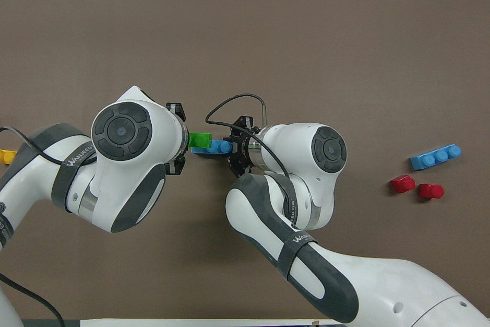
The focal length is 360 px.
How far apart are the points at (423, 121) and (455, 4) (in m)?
0.311
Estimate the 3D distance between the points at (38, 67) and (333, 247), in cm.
83.5
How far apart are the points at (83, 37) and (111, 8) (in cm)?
10.1
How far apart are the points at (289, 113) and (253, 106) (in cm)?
8.8
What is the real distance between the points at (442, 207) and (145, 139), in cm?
74.5
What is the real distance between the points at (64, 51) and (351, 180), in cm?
76.5
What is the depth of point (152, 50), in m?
0.887
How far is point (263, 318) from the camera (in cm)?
81.3
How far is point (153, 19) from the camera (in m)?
0.891
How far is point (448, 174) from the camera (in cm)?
84.7
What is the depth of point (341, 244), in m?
0.838
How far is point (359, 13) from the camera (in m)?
0.894
